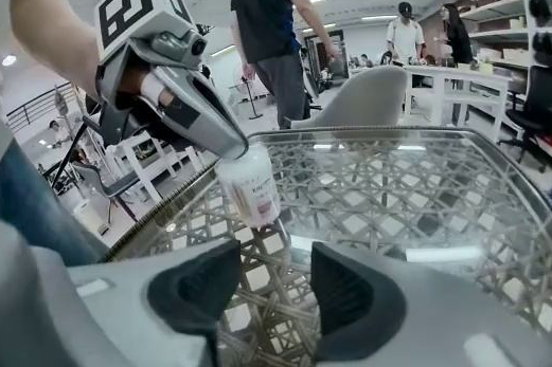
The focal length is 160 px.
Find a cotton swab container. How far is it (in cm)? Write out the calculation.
Location: (251, 193)
Endpoints: (229, 199), (273, 177)
Apparent size = √((273 - 229)² + (199 - 177)²) = 49 px
Physical size ≈ 5.0 cm
Depth = focal length · physical size / apparent size = 160 · 5.0 / 49 = 16.3 cm
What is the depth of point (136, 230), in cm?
20.0
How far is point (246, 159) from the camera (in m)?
0.15
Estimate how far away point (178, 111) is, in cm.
11.2
